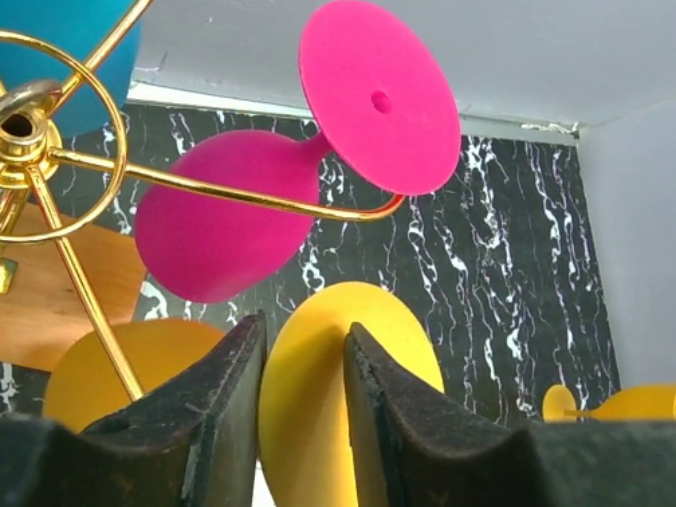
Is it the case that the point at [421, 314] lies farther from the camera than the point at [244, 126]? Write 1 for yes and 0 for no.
1
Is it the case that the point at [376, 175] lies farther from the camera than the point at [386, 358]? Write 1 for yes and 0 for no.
1
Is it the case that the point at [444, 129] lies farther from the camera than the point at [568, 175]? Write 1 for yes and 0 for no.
0
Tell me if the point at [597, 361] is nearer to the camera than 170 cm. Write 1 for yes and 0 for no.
1
